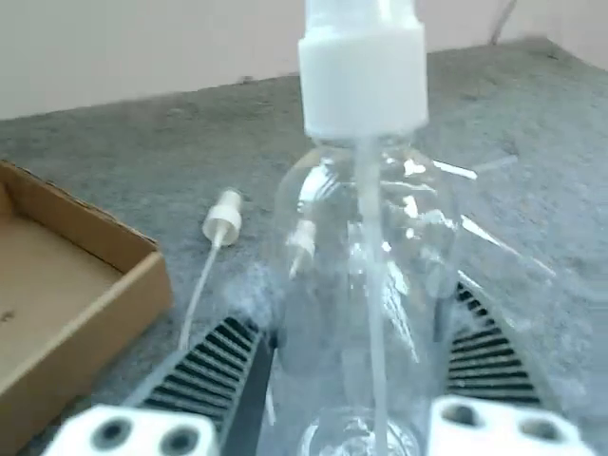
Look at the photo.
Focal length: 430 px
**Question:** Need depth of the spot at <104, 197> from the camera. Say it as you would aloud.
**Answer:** Thirteen inches.

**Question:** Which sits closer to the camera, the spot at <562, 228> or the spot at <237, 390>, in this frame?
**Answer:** The spot at <237, 390>.

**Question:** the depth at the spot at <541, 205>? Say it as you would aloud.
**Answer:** Thirteen inches.

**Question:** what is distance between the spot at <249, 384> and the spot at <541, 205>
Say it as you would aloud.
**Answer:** Thirteen inches.

